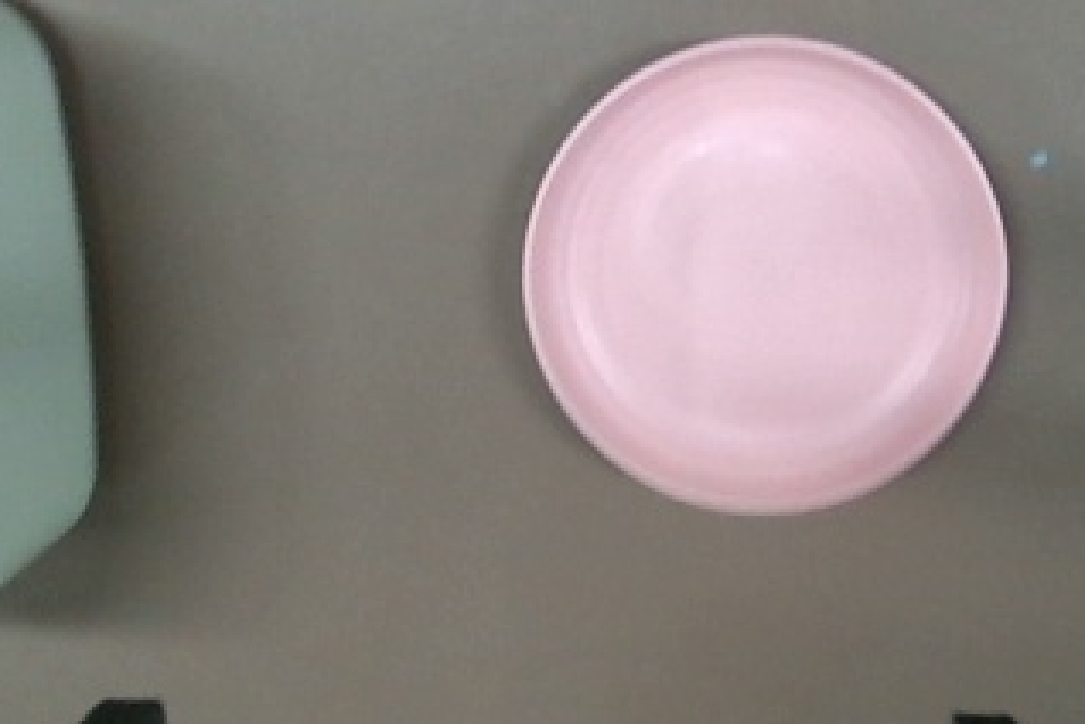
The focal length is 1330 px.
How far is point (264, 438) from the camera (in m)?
0.593
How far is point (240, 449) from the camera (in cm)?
59.5
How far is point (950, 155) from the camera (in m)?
0.540
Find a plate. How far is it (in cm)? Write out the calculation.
Location: (762, 237)
Opposite edges: (596, 106), (934, 444)
Span in the image = sqrt((934 - 596)^2 + (444 - 106)^2) = 478 px
Real span: about 20.2 cm
Depth = focal length * real span / span in the image = 1330 * 20.2 / 478 = 56.2 cm
